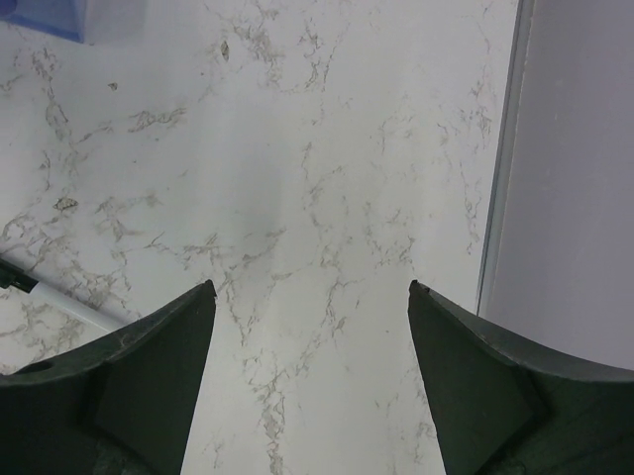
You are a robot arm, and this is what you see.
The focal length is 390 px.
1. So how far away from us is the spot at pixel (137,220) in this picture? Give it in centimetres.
about 25.8 centimetres
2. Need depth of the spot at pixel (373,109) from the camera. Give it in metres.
about 0.330 metres
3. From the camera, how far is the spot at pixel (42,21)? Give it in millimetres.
about 223 millimetres
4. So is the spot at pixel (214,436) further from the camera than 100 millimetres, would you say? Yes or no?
yes
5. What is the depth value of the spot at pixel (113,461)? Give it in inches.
about 3.0 inches
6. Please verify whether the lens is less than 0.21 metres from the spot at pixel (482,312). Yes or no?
no
